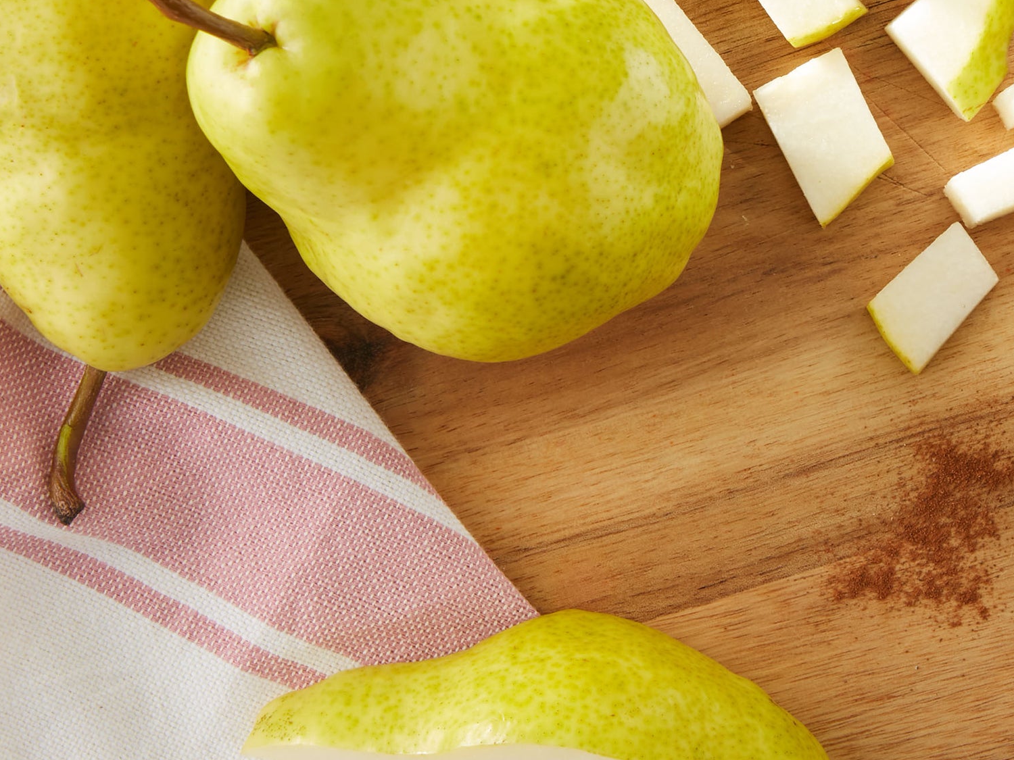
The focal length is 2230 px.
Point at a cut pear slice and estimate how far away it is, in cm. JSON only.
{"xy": [565, 729], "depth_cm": 39.2}
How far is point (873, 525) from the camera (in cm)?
42.8
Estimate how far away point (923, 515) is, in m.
0.428
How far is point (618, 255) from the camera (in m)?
0.395
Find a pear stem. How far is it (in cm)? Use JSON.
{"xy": [70, 447], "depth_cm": 41.8}
